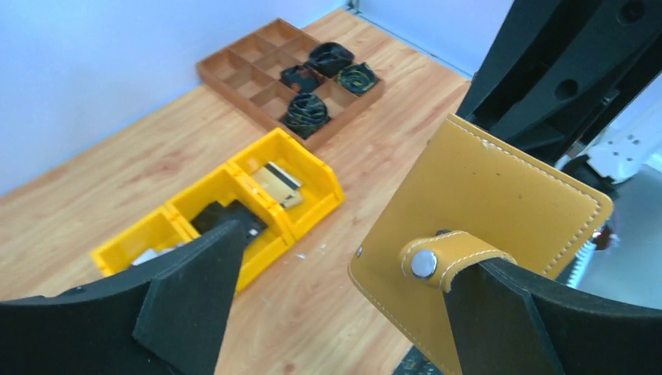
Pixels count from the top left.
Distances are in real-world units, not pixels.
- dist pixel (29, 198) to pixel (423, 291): 76.0 centimeters
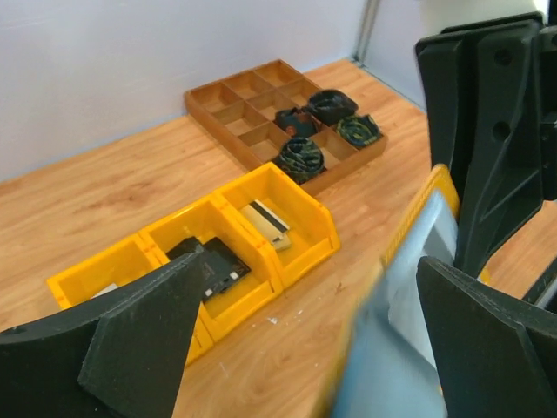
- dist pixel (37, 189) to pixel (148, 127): 23.1 centimeters
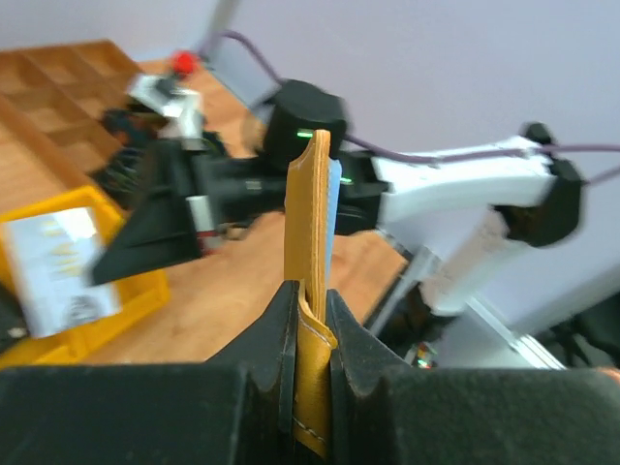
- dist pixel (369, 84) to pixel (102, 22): 53.5 centimeters
